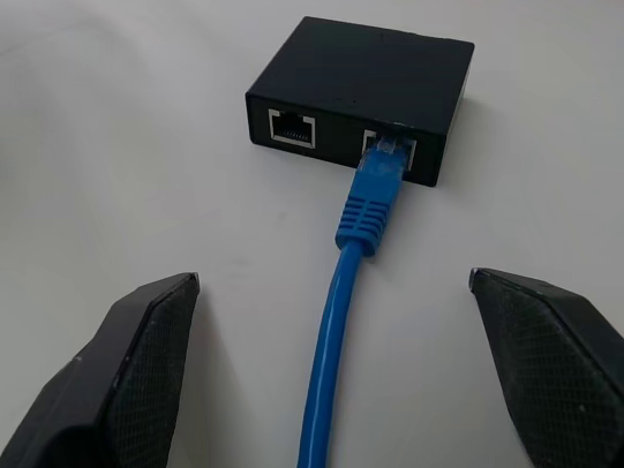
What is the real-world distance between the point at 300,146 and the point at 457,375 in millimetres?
79

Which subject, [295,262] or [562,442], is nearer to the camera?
[562,442]

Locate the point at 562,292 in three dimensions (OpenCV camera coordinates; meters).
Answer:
(0.043, 0.010, 0.079)

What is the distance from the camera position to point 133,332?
67 millimetres

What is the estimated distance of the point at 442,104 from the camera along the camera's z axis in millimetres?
129

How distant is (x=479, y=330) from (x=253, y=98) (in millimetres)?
88

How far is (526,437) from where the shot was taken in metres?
0.077

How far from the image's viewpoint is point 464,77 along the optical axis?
0.138m

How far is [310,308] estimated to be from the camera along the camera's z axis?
0.353 ft

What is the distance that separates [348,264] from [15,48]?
18.3 centimetres

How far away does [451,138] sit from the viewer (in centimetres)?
14.7

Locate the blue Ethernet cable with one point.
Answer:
(332, 351)

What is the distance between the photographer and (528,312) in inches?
3.09

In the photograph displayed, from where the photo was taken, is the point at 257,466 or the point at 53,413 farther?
the point at 257,466

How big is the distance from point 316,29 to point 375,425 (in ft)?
0.421

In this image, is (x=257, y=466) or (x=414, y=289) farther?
(x=414, y=289)

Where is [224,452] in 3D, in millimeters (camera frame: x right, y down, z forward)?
(-17, 43, 87)

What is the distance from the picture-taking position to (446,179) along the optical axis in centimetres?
13.6
